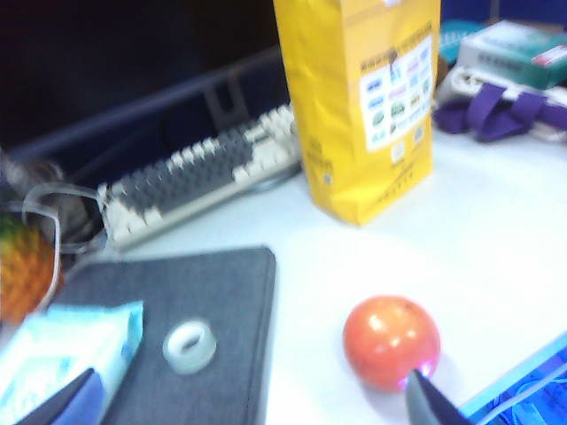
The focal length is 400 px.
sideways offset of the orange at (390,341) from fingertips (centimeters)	8.1 right
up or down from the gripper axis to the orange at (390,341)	down
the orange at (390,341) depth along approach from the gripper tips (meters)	0.152
